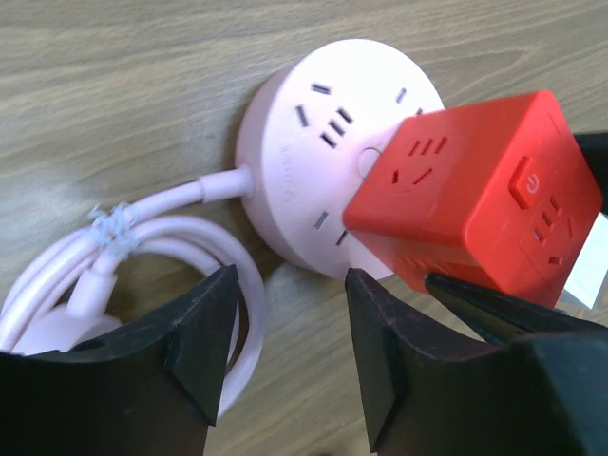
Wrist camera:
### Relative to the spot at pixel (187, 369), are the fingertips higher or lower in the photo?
Higher.

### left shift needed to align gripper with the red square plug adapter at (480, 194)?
Nope.

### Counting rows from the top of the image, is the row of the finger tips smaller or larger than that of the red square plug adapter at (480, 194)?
Larger.

